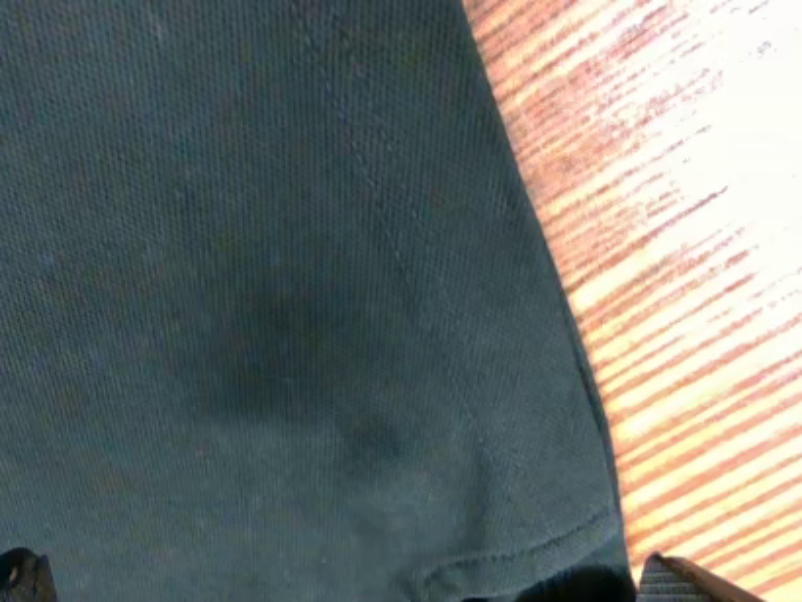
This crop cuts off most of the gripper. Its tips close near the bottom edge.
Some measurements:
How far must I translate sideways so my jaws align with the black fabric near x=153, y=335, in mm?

34 to the left

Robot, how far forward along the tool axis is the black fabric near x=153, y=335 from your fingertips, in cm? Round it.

3

